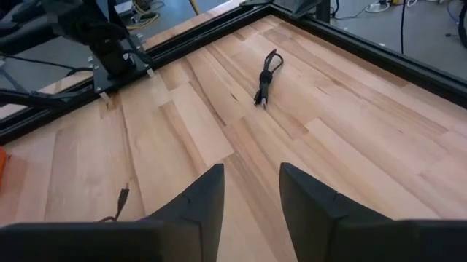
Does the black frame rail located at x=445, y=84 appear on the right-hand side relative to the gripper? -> Yep
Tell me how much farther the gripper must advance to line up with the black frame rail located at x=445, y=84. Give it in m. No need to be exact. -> About 0.19 meters
